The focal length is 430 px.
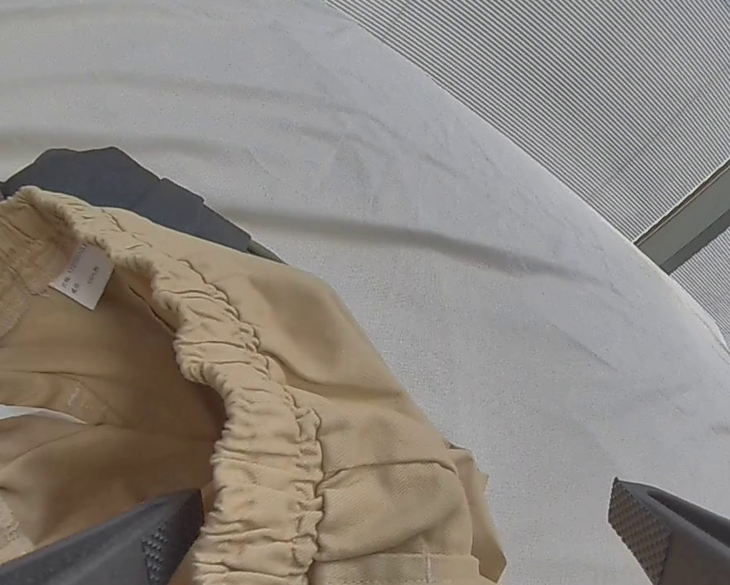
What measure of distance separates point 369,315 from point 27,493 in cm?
26.4

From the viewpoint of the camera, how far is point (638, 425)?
1.606 ft

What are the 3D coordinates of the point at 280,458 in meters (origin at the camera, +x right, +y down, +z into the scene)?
(-0.020, 0.038, 0.095)

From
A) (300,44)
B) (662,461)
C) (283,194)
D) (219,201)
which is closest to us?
(219,201)

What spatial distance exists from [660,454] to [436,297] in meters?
0.395

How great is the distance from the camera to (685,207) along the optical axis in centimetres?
118.6

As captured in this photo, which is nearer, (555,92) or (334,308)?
(334,308)

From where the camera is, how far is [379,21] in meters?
0.980

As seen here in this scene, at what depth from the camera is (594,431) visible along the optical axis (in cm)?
42.7

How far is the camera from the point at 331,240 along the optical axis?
37.6 cm

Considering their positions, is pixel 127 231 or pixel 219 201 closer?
pixel 127 231

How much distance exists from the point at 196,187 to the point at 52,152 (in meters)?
0.117

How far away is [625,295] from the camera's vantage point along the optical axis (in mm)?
783

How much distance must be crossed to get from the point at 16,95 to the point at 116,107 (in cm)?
8.3

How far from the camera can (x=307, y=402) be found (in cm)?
11.3

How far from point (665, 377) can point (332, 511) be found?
777mm

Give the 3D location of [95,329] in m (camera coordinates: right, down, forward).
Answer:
(-0.117, 0.017, 0.171)

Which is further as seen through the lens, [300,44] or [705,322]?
[705,322]

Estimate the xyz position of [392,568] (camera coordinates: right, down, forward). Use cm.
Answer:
(0.6, 6.8, 9.6)

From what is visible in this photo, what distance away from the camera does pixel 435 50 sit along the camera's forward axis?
3.331ft

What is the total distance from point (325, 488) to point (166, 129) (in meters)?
0.343

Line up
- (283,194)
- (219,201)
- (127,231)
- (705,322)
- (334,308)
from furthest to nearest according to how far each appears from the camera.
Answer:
(705,322)
(283,194)
(219,201)
(334,308)
(127,231)

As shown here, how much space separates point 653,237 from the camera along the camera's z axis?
4.186ft
